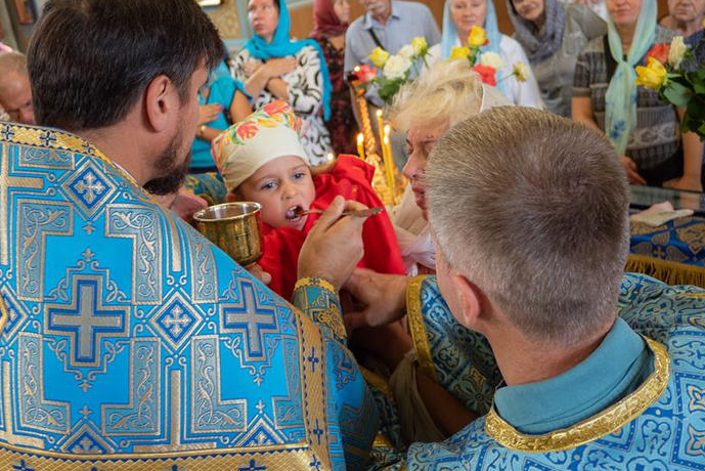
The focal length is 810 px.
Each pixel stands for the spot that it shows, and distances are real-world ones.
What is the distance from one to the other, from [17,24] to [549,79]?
592cm

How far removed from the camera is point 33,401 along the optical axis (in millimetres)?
1248

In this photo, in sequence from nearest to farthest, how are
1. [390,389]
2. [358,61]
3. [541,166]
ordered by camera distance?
[541,166]
[390,389]
[358,61]

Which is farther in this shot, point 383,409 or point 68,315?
point 383,409

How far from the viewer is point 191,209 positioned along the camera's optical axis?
7.59 ft

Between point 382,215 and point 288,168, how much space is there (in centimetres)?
30

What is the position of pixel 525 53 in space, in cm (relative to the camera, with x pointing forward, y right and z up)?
(545, 115, 121)

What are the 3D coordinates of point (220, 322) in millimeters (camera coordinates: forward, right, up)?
(1237, -201, -131)

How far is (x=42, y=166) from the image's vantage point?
48.7 inches

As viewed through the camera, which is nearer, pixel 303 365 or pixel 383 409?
pixel 303 365

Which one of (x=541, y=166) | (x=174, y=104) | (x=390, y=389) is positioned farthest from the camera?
(x=390, y=389)

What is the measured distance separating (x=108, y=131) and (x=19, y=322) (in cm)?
37

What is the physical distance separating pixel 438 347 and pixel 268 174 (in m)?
0.89

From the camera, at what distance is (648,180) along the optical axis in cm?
453

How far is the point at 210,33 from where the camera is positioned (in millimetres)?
1499

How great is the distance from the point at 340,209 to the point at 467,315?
2.19ft

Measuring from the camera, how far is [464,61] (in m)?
2.61

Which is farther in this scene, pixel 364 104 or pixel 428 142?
pixel 364 104

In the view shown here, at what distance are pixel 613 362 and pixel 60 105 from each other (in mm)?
996

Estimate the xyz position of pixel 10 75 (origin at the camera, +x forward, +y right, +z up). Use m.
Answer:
(4.07, -1.70, 0.80)

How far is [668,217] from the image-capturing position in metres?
3.02

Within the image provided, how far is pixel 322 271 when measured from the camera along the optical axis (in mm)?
1722

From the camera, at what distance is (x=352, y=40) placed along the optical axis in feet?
21.2
